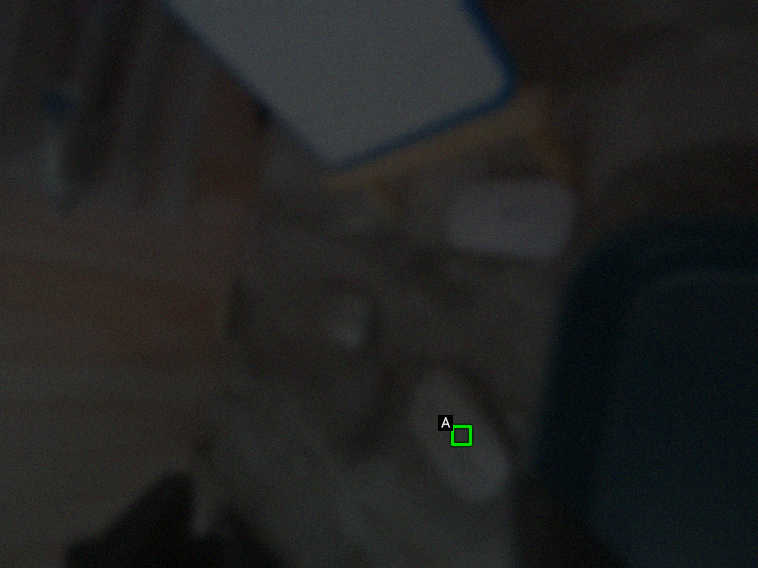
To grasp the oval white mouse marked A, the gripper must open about 6 cm.
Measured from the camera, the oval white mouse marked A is 32 cm away.
